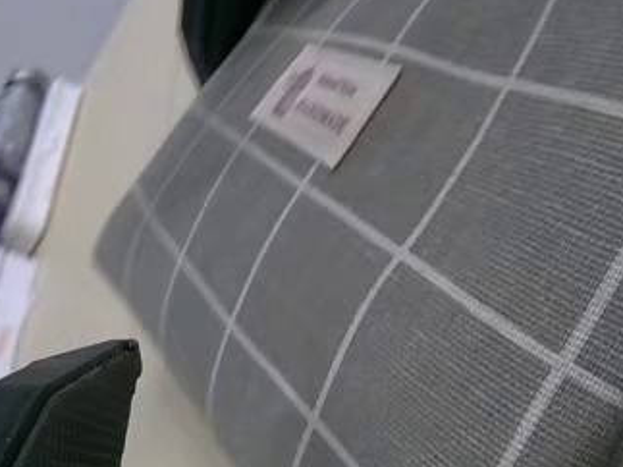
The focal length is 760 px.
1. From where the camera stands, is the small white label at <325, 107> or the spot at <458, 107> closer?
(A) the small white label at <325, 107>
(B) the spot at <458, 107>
B
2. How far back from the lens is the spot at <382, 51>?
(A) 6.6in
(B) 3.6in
A
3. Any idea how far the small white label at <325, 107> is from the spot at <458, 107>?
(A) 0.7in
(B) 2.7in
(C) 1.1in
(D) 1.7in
D
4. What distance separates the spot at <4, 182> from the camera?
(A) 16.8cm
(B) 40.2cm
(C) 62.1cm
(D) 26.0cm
C
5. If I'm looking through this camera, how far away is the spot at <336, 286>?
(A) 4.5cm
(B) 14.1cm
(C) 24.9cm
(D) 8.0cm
B
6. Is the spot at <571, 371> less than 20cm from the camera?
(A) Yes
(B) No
A
